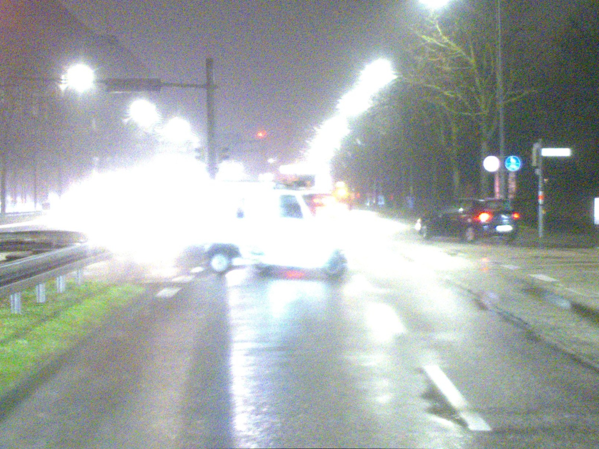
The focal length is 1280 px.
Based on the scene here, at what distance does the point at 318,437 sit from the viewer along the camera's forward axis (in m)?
8.30

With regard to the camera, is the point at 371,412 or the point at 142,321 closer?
the point at 371,412

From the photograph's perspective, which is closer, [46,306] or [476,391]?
[476,391]

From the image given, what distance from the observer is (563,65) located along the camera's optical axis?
53250mm

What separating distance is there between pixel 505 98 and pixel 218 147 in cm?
1364

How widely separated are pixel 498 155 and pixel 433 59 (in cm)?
661

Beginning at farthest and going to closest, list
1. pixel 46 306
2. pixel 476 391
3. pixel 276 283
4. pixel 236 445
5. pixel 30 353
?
pixel 276 283
pixel 46 306
pixel 30 353
pixel 476 391
pixel 236 445

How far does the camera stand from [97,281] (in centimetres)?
1826

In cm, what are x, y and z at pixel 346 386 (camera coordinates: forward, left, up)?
(1045, -38, -131)

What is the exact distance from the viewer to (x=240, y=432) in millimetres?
8524

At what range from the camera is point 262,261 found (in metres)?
24.1

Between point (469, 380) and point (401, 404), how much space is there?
1475 millimetres

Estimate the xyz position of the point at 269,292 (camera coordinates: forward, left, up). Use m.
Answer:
(23.49, 0.54, -1.23)

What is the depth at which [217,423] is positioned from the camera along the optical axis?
8.77 metres

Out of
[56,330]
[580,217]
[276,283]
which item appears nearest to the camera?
[56,330]

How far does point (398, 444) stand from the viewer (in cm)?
807

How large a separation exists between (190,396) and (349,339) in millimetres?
3878

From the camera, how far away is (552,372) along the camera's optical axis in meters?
11.3

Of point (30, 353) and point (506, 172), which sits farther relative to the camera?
point (506, 172)

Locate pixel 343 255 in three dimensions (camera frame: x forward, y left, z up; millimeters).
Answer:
(23199, -794, -556)

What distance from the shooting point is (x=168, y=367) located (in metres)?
11.6

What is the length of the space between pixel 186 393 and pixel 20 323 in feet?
10.1

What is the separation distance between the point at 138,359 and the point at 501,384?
11.6 ft
